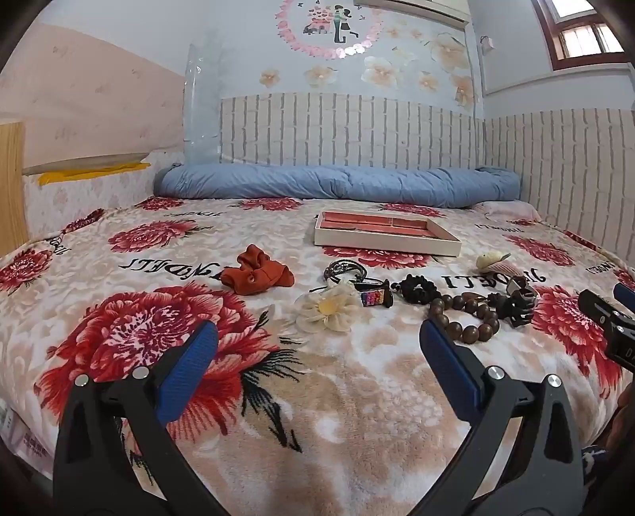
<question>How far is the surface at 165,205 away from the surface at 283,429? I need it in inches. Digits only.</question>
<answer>44.8</answer>
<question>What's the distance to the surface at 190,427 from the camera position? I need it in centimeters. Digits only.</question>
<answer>12.1</answer>
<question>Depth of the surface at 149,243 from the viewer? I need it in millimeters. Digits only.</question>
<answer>480</answer>
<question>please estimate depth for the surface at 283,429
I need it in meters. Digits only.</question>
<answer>0.132</answer>
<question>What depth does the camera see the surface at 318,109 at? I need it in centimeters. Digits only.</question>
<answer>133.7</answer>
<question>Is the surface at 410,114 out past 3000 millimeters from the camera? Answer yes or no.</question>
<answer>No</answer>
